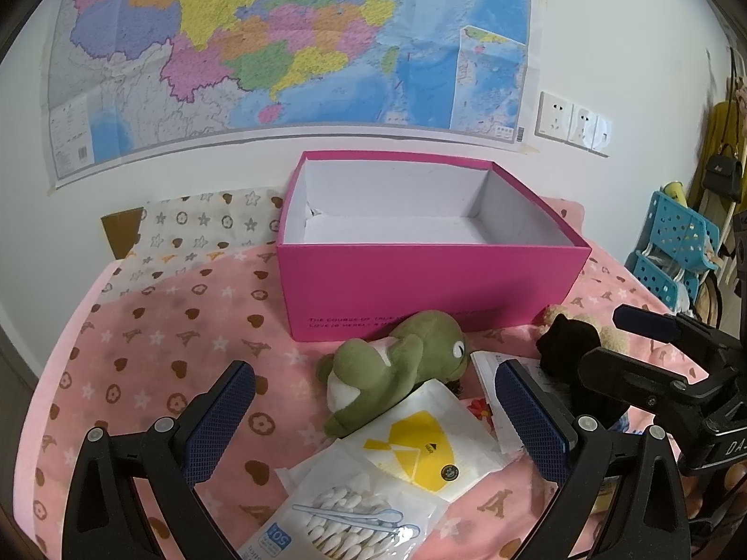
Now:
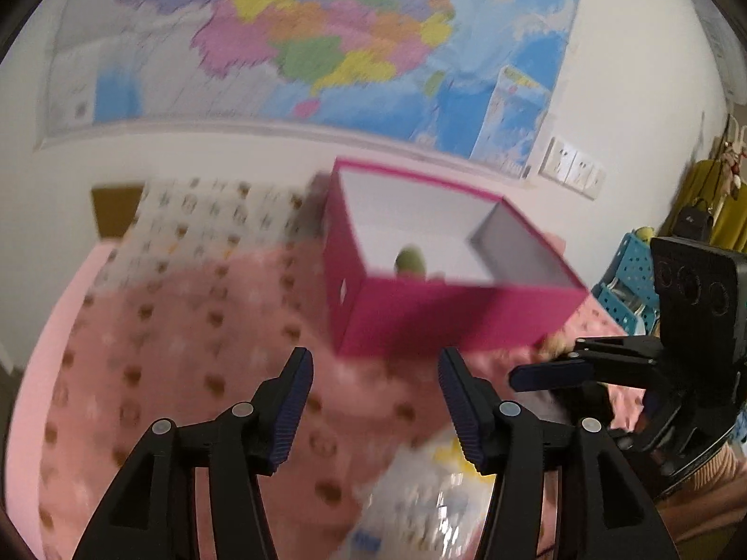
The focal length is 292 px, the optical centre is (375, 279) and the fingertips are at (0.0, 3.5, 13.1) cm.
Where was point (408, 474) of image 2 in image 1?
[334, 467]
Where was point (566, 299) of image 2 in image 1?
[565, 260]
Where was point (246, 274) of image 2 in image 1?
[225, 272]
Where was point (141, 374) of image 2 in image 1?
[126, 362]
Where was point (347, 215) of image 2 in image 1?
[290, 203]
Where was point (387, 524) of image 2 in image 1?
[300, 524]
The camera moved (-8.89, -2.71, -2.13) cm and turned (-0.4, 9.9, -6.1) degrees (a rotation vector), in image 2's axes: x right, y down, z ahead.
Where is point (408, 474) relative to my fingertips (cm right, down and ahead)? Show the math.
In image 1: (334, 467)
Lens distortion: too large to triangulate
Depth by eye ≈ 16.5 cm
Right of the camera ≈ 2.2 cm
Down from the camera ≈ 13.3 cm
From the fingertips = (right, down, depth) − fingertips = (2.2, 13.3, 16.5) − (0.0, 3.5, 13.1) = (2.2, 9.8, 3.4) cm
Between the fingers? no
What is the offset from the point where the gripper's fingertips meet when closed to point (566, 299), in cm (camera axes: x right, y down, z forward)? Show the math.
In image 1: (565, 260)
Lens distortion: too large to triangulate
Depth by eye ≈ 28.0 cm
Right of the camera ≈ 21.7 cm
Down from the camera ≈ 2.3 cm
From the fingertips = (right, down, depth) − fingertips = (21.7, 2.3, 28.0) − (0.0, 3.5, 13.1) = (21.7, -1.2, 14.9) cm
Between the fingers? no
